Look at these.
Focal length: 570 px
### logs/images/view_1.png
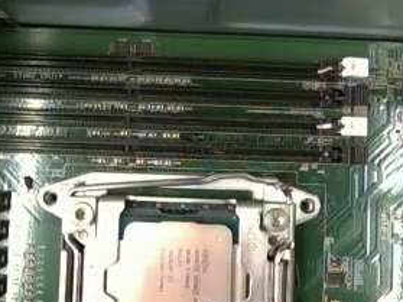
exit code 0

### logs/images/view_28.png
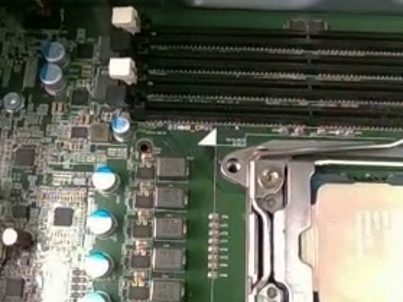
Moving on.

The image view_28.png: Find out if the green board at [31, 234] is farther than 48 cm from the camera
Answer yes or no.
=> No.
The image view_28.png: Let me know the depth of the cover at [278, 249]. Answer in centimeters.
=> 19.3
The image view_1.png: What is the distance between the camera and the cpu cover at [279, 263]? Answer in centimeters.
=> 20.7
